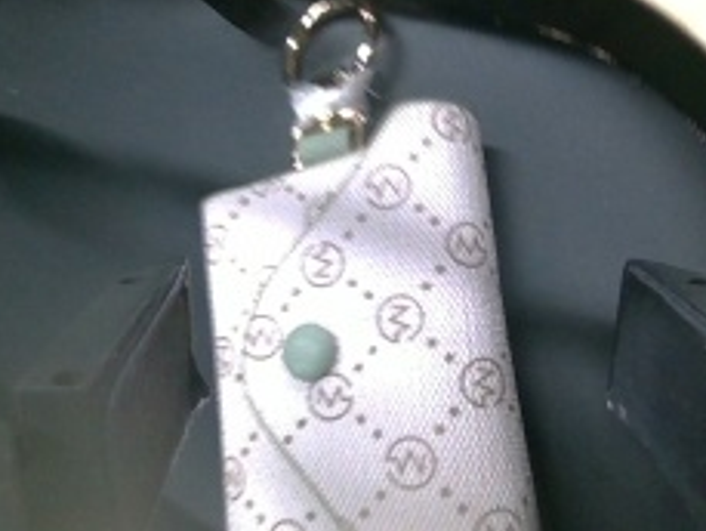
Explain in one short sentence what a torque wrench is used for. A torque wrench is used to tighten bolts or nuts to a set torque.
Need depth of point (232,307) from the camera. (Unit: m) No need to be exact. Around 0.13 meters.
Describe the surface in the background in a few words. A smooth, dark blue-grey surface.
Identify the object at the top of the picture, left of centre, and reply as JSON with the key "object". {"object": "metal ring"}
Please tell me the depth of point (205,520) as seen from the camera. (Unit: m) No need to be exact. The depth is 0.16 meters.
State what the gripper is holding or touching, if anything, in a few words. Nothing; its jaws are open.
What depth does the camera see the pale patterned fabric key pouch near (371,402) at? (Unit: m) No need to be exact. Its depth is about 0.12 meters.
